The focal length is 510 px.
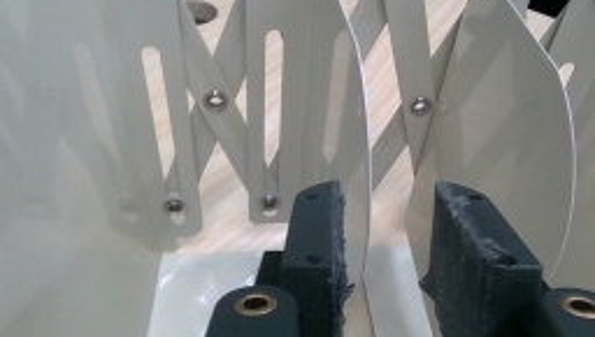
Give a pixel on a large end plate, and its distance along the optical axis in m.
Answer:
(1, 180), 0.133 m

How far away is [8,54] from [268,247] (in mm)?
163

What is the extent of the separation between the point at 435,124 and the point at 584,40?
0.213ft

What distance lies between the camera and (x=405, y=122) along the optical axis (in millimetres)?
212

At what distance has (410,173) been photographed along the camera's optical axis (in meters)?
0.32

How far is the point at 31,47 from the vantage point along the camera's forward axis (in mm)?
145

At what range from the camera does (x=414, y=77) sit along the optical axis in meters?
0.20

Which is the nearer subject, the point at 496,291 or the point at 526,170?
the point at 496,291

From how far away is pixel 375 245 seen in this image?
10.76 inches

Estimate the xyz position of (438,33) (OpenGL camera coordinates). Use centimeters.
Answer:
(12.9, 12.3, -45.6)

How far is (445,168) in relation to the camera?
199 mm

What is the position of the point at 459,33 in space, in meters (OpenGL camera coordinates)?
(0.059, 0.049, -0.181)

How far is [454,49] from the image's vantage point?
0.611 feet

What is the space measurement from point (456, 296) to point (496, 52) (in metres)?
0.10

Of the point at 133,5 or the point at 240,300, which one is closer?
the point at 240,300

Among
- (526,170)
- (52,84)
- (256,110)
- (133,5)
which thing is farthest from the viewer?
(256,110)

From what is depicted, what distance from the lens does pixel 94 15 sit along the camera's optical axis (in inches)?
6.87

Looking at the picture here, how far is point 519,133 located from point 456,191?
0.06m
